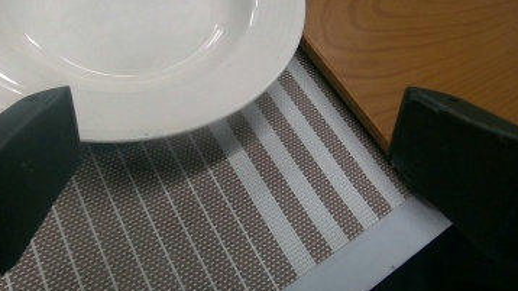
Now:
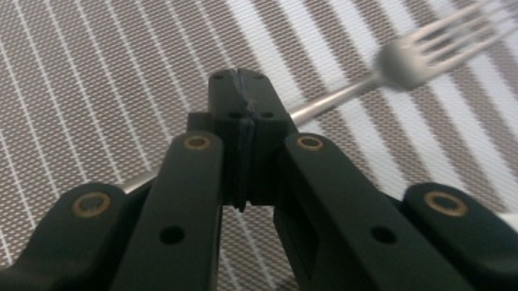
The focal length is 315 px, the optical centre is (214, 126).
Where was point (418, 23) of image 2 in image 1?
out of view
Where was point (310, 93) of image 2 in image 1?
out of view
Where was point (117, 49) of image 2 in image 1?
out of view
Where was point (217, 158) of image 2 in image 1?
out of view
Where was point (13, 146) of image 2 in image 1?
out of view
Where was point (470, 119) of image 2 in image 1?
out of view
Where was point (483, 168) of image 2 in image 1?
out of view
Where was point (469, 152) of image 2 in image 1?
out of view
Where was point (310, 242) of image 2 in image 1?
on the gripper
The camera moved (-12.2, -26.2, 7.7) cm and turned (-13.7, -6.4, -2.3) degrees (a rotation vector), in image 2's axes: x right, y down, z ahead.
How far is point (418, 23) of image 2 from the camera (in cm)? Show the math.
Match in image 1: out of view, so can't triangulate
Depth by eye ≈ 15.0 cm
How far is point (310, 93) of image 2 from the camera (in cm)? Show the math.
Match in image 1: out of view, so can't triangulate
Depth by eye ≈ 14.0 cm
